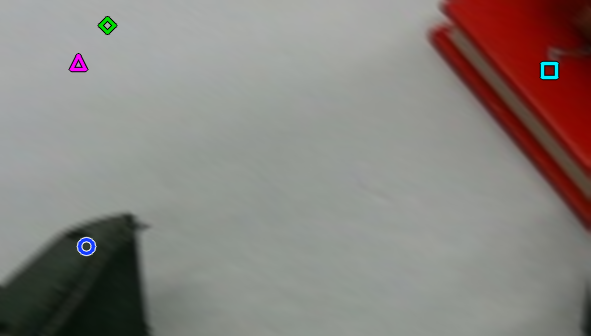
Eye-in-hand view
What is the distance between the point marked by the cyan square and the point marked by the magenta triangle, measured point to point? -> about 10.3 cm
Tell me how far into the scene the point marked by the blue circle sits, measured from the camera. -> about 7.7 cm
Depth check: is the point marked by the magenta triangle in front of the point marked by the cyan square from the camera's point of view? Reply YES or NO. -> NO
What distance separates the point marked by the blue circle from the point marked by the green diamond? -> about 8.1 cm
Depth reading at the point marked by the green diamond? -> about 14.2 cm
